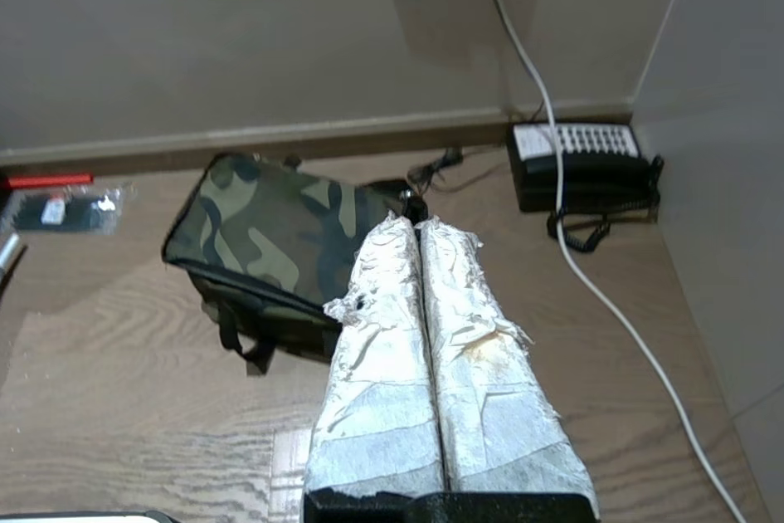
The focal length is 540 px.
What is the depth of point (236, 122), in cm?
92.6
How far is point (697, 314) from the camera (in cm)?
74.9
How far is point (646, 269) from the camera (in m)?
0.807
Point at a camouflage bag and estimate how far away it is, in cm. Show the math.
Pixel: (274, 223)
Endpoints: (224, 347), (308, 175)
Size in pixels = sqrt((308 - 224)^2 + (347 - 175)^2) = 191 px
Real size: about 25.5 cm
Distance = focal length * real size / size in pixels = 540 * 25.5 / 191 = 72.1 cm
